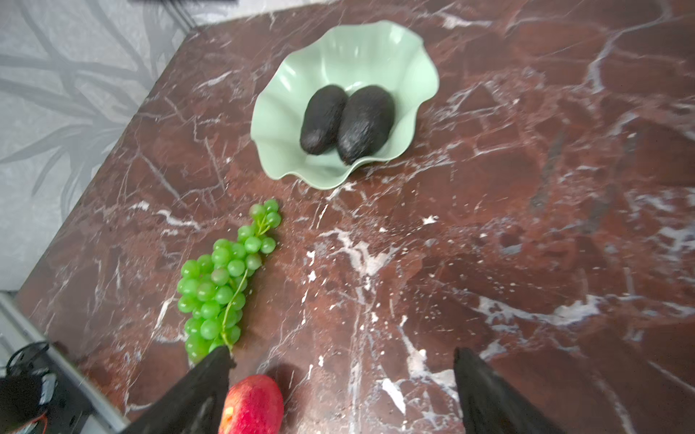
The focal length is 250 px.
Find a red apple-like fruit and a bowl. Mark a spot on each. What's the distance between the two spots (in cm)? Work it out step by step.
Red apple-like fruit: pixel (254, 409), depth ≈ 20.6 cm
Bowl: pixel (358, 56), depth ≈ 33.4 cm
Difference across the image ≈ 37.1 cm
Depth difference = 33.4 - 20.6 = 12.8 cm
Distance = √(difference across the image² + depth difference²) = √(37.1² + 12.8²) = 39.2 cm
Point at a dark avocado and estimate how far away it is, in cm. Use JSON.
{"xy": [322, 115], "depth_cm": 29.8}
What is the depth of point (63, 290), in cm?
43.0
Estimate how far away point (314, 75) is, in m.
0.356
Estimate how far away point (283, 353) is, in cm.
26.3
